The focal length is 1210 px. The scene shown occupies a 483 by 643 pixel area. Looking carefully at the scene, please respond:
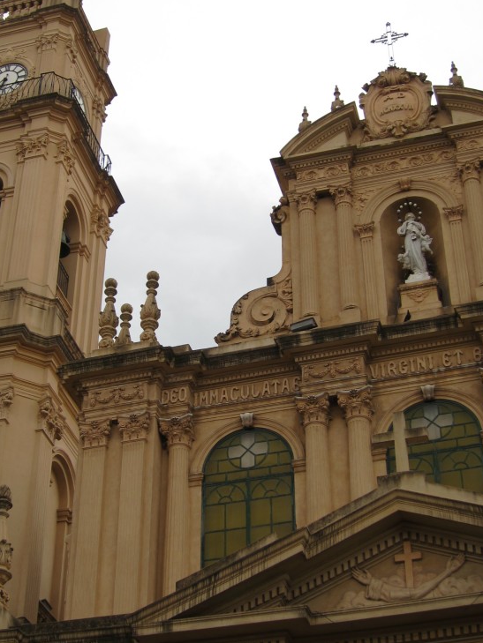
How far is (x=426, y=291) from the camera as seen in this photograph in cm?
1994

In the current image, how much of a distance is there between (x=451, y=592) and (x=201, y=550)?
5.45 m

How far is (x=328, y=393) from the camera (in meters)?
18.6

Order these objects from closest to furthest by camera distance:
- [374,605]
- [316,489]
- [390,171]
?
[374,605] → [316,489] → [390,171]

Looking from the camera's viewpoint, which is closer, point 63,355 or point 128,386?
point 128,386

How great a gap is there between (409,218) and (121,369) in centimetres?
566

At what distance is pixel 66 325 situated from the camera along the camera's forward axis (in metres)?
24.8

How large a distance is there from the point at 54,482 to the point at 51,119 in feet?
25.8

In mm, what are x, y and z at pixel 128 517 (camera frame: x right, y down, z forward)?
(-1688, 2928, 18023)

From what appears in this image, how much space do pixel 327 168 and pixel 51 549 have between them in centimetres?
888

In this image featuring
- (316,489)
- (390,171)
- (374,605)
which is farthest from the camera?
(390,171)

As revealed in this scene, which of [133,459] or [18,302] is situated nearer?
[133,459]

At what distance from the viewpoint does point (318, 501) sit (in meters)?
17.7

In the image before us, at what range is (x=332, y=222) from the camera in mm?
21202

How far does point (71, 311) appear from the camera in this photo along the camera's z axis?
84.4ft

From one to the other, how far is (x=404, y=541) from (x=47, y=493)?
9688mm

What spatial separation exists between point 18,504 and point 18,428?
1.56 m

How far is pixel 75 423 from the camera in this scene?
79.6 ft

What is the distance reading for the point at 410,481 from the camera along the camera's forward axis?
14.1 meters

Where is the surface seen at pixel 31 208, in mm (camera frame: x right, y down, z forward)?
(-4290, -2307, 24677)

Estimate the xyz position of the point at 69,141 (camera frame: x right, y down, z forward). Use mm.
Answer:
(-3735, -3907, 26251)

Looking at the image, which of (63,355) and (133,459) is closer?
(133,459)

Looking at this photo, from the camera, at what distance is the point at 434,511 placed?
45.3 ft
